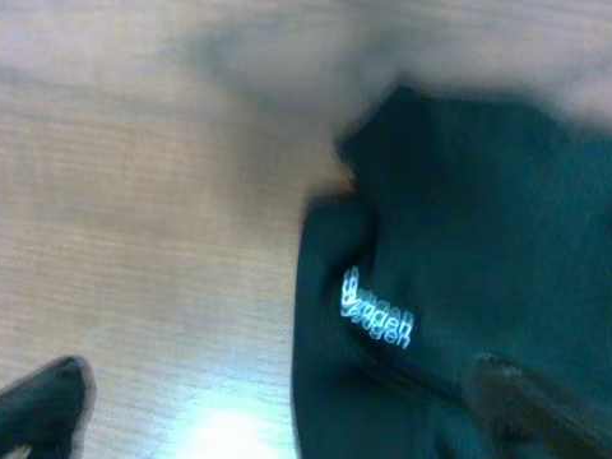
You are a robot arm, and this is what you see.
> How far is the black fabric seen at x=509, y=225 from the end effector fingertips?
18.7 cm
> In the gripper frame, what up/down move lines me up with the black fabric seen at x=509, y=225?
down: 2.5 cm
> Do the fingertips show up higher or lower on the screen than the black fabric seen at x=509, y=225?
lower
